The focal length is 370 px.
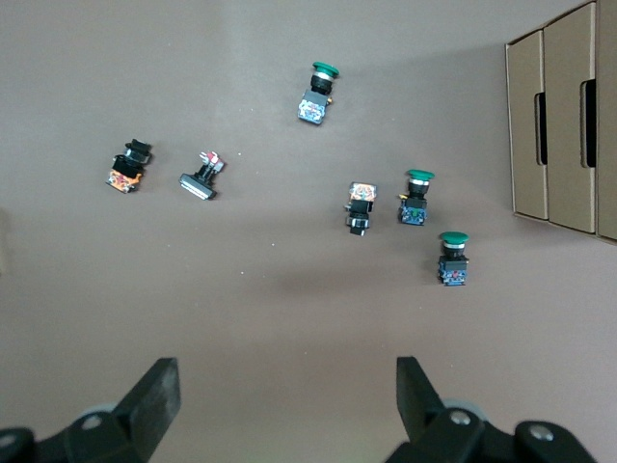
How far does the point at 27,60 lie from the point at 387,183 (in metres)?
0.55

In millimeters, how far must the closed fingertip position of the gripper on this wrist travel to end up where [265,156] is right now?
433

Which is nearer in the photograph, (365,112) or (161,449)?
(365,112)

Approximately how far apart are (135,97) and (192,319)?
35.3 centimetres

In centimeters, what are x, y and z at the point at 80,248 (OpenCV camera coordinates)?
(-36.6, 2.5, 58.8)

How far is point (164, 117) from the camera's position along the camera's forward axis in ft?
1.79

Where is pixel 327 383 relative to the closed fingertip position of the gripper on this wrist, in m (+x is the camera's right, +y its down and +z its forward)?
(0.038, 0.196, 0.469)

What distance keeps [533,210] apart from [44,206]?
2.379 ft

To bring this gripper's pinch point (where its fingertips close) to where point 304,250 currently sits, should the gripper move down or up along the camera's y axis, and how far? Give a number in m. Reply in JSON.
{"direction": "up", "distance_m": 0.033}

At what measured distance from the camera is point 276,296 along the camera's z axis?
1.974 ft

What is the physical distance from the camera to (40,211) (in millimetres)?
577

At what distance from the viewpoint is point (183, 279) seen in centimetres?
59.7

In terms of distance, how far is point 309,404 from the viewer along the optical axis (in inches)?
25.27

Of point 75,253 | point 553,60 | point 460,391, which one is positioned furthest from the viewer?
point 460,391

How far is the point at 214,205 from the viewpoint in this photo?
572 mm

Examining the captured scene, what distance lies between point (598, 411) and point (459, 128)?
1.785ft

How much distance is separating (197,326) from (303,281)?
0.19 m

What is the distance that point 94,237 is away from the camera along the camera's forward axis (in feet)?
1.92

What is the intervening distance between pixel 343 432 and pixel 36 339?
0.55 m

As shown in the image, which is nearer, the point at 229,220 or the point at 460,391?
the point at 229,220

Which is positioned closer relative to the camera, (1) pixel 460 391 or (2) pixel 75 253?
(2) pixel 75 253

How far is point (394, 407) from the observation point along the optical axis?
64.0 centimetres

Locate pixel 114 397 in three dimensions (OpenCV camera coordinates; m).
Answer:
(-0.342, 0.287, 0.643)

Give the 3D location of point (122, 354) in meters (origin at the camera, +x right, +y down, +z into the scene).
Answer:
(-0.318, 0.206, 0.626)

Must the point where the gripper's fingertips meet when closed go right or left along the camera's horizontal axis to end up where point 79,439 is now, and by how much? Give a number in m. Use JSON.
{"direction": "left", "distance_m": 0.051}

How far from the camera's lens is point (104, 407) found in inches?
25.52

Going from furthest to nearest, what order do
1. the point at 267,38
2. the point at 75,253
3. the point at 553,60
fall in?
the point at 75,253 > the point at 267,38 > the point at 553,60
